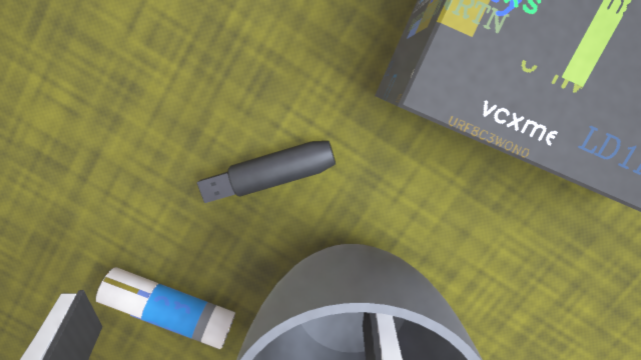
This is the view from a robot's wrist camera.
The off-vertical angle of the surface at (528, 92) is 90°.
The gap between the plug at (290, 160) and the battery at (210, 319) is 3.9cm.
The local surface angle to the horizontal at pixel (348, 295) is 90°.
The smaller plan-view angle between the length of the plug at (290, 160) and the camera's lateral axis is 17°.
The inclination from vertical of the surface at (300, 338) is 23°.
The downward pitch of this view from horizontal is 77°.
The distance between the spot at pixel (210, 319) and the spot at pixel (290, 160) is 6.8cm.
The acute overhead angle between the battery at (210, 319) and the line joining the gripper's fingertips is 22°.
